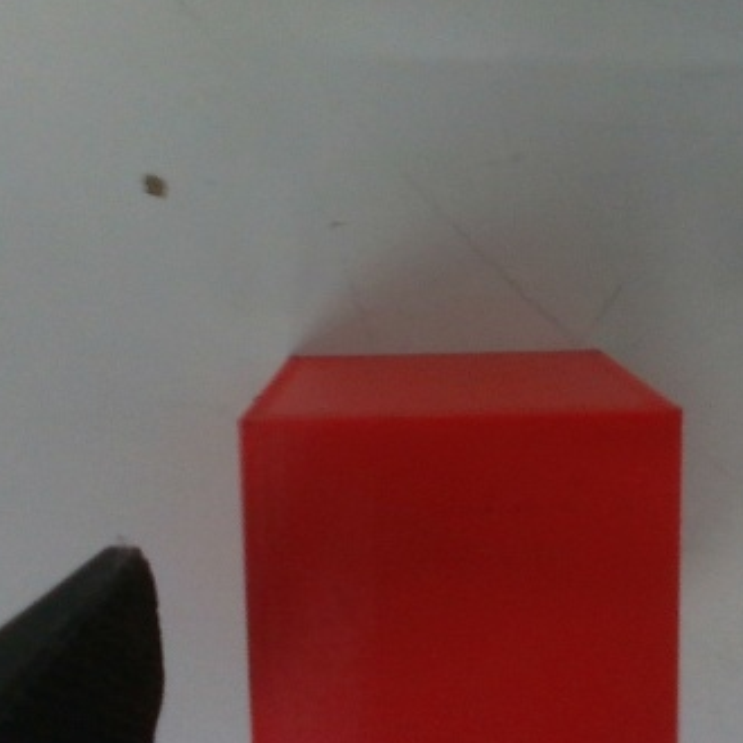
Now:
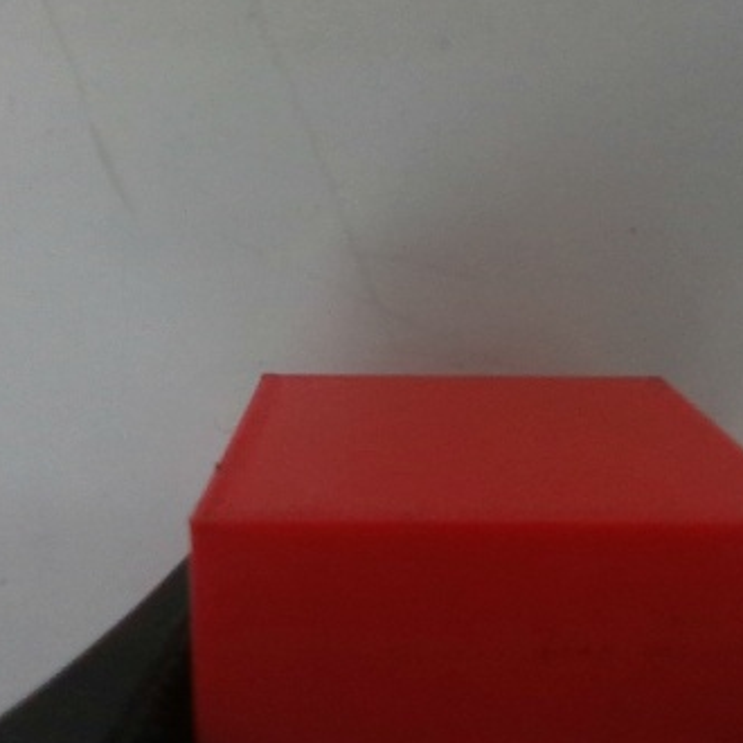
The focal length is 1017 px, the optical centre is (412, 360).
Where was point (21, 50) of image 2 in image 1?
out of view
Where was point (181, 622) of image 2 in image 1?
on the gripper
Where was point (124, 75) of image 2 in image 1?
out of view
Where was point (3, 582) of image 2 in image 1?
out of view
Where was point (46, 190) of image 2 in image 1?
out of view
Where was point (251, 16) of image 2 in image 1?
out of view
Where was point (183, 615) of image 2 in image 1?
on the gripper
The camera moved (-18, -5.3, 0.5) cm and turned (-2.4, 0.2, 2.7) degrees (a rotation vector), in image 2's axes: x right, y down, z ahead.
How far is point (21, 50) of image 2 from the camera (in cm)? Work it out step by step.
Match in image 1: out of view, so can't triangulate
Depth by eye ~ 12.9 cm
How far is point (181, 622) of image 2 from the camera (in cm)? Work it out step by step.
Match in image 1: it moves with the camera, so can't triangulate
Depth by eye ~ 9.5 cm
